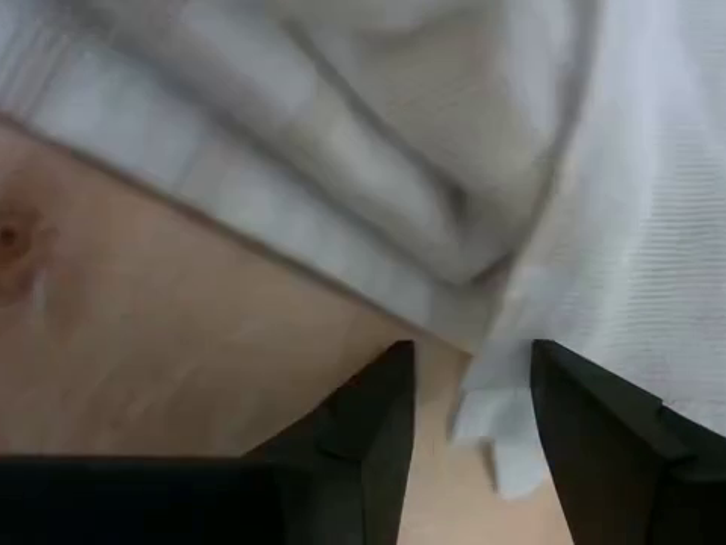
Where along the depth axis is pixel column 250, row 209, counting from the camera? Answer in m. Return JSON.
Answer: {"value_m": 0.094}
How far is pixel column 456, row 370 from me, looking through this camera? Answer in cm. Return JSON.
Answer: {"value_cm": 12.1}
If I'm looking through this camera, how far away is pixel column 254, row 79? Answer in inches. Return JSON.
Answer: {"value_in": 3.4}
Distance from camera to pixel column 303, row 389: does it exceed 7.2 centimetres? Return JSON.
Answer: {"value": true}
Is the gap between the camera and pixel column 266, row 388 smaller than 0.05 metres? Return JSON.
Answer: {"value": false}
